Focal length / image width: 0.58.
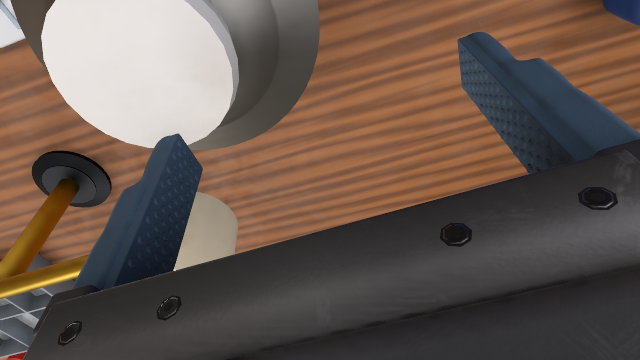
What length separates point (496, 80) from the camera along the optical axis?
0.359ft

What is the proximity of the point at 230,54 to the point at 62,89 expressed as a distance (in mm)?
75

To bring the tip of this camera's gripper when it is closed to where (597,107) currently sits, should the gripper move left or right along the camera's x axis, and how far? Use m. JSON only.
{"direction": "right", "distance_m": 0.065}

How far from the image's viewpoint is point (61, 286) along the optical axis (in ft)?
2.149

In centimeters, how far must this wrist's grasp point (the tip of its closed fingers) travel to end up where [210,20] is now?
5.7

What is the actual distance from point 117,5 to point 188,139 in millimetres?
63

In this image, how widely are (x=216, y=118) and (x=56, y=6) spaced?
0.237 ft

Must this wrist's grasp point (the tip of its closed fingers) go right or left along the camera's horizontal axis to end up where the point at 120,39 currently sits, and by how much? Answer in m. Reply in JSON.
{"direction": "left", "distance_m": 0.080}

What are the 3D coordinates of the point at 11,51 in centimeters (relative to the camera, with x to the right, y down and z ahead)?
(-34.4, -14.3, 42.3)

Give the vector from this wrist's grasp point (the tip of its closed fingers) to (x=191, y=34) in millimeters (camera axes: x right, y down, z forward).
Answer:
(-51, -31, 4)

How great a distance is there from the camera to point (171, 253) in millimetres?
125

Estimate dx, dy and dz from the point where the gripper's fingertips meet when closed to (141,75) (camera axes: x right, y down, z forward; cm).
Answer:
(-7.6, -1.7, 1.3)

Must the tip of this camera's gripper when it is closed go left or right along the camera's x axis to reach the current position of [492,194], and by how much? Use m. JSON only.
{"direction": "right", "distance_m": 0.029}

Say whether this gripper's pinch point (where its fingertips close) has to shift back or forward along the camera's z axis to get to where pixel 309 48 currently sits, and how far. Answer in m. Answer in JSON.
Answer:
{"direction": "forward", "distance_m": 0.066}

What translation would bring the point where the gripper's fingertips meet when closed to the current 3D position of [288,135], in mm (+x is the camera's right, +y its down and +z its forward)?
(-42, -33, 365)

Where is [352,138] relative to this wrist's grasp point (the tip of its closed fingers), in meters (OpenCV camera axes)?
(0.046, -0.030, 0.374)

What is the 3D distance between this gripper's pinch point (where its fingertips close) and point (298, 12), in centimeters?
7.9

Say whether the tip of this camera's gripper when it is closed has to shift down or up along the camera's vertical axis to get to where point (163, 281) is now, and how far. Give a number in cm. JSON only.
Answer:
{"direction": "down", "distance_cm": 4.7}

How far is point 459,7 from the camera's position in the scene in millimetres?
422

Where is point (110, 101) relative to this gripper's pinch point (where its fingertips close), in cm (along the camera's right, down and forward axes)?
(-9.3, -0.7, 2.0)
